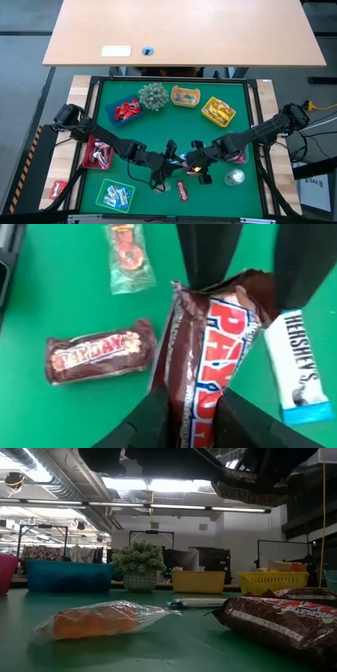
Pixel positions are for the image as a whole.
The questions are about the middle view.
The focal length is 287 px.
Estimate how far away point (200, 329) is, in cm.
8.9
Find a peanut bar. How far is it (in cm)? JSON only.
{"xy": [210, 372], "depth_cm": 8.7}
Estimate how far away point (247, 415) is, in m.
0.078
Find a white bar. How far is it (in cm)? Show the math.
Position in the image: (298, 363)
Edges: (274, 373), (315, 364)
Apparent size = √((315 - 274)² + (373 - 364)²) = 42 px
True size ≈ 3.1 cm
Depth = focal length · true size / apparent size = 287 · 3.1 / 42 = 21.2 cm
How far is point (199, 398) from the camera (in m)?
0.087
